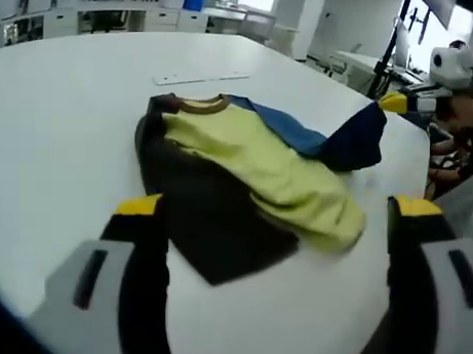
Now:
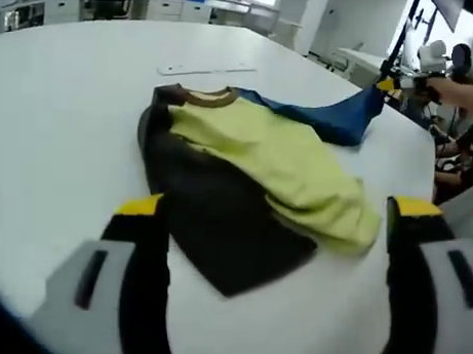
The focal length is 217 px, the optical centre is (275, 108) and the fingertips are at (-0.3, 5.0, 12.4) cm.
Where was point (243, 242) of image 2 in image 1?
[229, 236]
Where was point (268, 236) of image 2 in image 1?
[252, 231]
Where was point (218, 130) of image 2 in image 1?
[209, 135]
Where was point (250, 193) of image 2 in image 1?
[237, 192]
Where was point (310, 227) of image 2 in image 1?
[292, 222]
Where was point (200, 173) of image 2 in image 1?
[191, 175]
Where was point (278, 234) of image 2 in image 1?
[262, 230]
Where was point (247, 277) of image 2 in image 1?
[232, 268]
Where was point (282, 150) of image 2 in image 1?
[268, 151]
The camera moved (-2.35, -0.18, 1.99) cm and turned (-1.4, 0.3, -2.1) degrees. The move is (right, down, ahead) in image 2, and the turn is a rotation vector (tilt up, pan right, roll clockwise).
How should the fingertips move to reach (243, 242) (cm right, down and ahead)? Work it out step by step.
Match in image 1: (229, 236)
Lens distortion: too large to triangulate
Depth by eye ~ 17.3 cm
Right of the camera ~ -3.0 cm
Down from the camera ~ 12.6 cm
From the fingertips = (right, down, depth) - fingertips = (-3.0, 12.6, 17.3) - (-0.3, 5.0, 12.4) = (-2.7, 7.6, 4.9) cm
Between the fingers? no
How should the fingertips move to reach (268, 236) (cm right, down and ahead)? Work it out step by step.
Match in image 1: (252, 231)
Lens distortion: too large to triangulate
Depth by eye ~ 18.7 cm
Right of the camera ~ -0.7 cm
Down from the camera ~ 12.7 cm
From the fingertips = (right, down, depth) - fingertips = (-0.7, 12.7, 18.7) - (-0.3, 5.0, 12.4) = (-0.4, 7.7, 6.3) cm
Between the fingers? no
